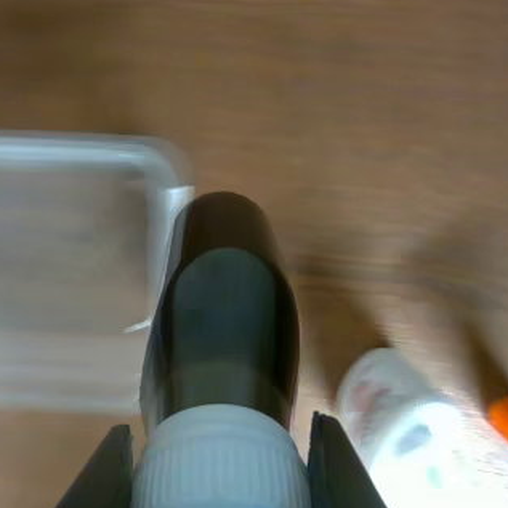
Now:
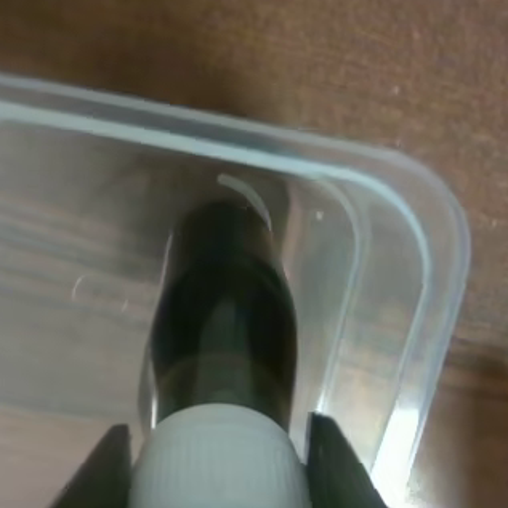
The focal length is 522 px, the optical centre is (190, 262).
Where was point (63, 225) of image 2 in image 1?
[57, 216]
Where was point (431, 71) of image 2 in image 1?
[237, 109]
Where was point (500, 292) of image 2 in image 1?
[304, 223]
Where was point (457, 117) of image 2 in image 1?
[256, 130]
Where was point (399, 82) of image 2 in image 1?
[221, 117]
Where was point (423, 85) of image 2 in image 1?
[234, 117]
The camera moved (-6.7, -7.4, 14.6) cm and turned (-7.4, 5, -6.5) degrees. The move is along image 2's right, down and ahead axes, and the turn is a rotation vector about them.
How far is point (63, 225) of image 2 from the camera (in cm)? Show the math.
Same point in image 1: (57, 216)
Lens distortion: small
Without the rotation = (57, 216) rotated by (7.4, -5, 6.5) degrees = (14, 126)
Disparity in y = 126 - 225 = -99 px
Pixels from centre = 126 - 262 = -136 px
Depth = (focal length · move down - pixels from centre · move ahead) / disparity = (522 · (-7.4) - (-136) · 14.6) / (-99) = (-3862.8 - (-1985.6)) / (-99) = -1877.2 / (-99) = 19.0 cm
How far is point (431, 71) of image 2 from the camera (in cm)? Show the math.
Same point in image 1: (237, 109)
Lens distortion: small
Without the rotation = (237, 109) rotated by (7.4, -5, 6.5) degrees = (214, 38)
Disparity in x = 214 - 431 = -217 px
Pixels from centre = 214 - 190 = 24 px
Depth = (focal length · move right - pixels from centre · move ahead) / disparity = (522 · (-6.7) - 24 · 14.6) / (-217) = (-3497.4 - 350.4) / (-217) = -3847.8 / (-217) = 17.7 cm
